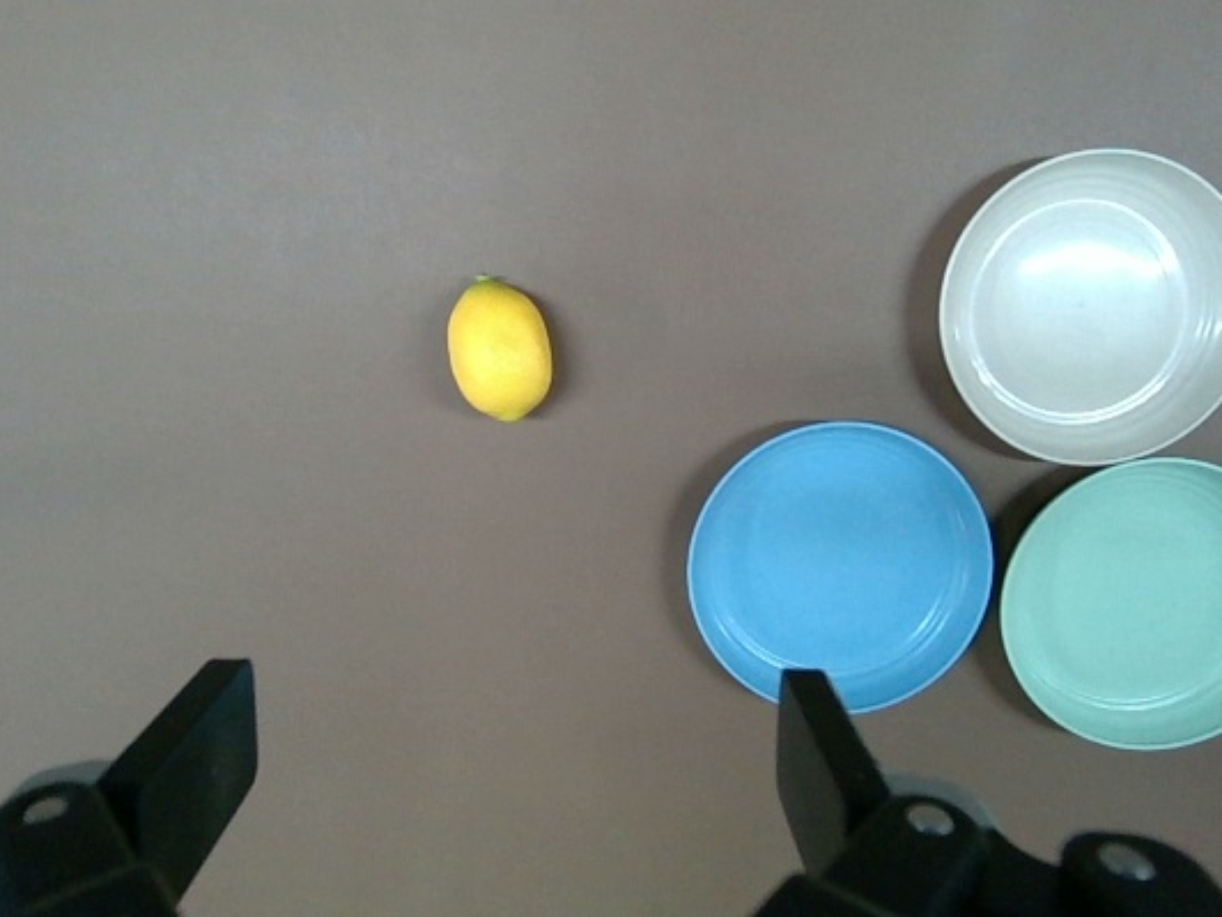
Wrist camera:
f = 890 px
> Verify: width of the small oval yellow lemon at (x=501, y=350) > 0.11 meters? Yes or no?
no
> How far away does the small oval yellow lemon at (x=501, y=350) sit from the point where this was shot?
52.9 centimeters
